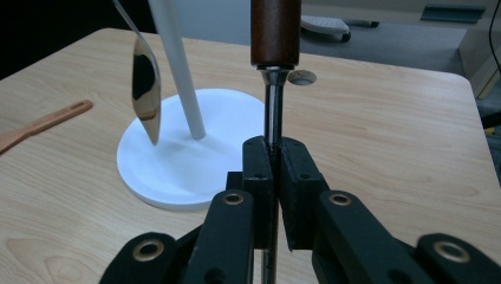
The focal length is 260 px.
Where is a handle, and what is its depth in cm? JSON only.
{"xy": [275, 14], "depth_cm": 9.0}
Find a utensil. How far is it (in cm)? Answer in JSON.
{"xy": [63, 113], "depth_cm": 39.6}
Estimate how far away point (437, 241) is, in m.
0.055
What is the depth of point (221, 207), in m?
0.067
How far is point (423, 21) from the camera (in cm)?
114.4
